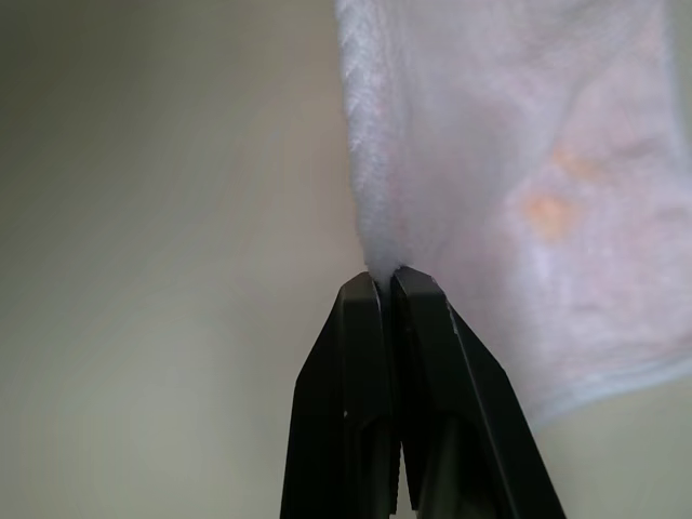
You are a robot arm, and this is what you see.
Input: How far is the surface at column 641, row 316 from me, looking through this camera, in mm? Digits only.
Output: 189
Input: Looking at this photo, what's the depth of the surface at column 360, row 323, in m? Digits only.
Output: 0.070
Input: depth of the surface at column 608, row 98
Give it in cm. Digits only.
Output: 19.0
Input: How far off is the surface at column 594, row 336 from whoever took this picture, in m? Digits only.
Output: 0.178
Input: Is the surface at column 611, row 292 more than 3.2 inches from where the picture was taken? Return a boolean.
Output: true
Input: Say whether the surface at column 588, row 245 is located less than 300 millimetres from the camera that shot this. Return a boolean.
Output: true
